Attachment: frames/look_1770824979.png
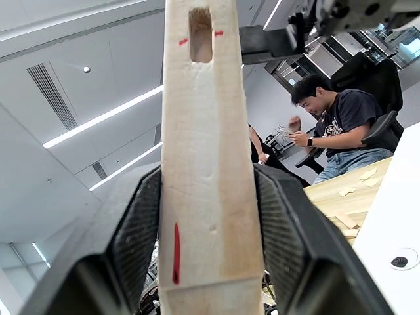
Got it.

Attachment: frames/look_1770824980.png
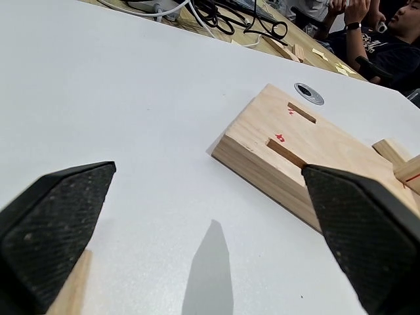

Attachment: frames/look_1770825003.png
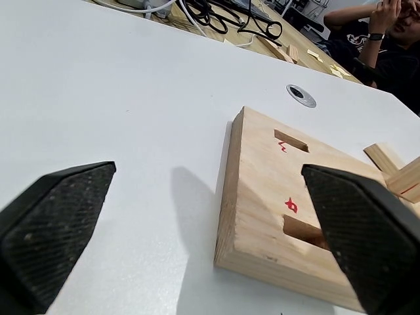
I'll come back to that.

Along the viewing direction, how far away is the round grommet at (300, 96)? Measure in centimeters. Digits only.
35.5

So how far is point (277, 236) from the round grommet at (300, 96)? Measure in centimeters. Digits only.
31.1

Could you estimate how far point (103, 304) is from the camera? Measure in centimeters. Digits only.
9.2

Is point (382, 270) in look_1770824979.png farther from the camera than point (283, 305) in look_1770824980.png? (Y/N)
Y

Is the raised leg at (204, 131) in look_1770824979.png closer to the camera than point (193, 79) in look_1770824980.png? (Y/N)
Y

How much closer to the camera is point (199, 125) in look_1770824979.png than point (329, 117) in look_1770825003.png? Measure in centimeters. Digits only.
26.5

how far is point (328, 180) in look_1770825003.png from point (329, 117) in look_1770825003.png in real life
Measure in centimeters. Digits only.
32.8

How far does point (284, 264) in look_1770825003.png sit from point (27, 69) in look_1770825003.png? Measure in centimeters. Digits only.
23.6

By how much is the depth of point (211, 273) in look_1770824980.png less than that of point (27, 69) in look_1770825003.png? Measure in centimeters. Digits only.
4.3

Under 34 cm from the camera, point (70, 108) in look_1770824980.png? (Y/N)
Y

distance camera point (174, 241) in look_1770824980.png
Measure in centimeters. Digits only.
11.9

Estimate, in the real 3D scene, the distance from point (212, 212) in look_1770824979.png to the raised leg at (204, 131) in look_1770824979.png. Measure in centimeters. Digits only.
3.4

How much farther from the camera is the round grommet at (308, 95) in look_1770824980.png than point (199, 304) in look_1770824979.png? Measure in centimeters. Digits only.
28.8

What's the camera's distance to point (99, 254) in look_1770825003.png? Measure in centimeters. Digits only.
10.3

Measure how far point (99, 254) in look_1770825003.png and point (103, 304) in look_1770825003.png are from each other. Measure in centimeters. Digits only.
2.3

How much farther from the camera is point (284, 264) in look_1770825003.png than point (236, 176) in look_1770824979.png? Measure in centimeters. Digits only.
3.2

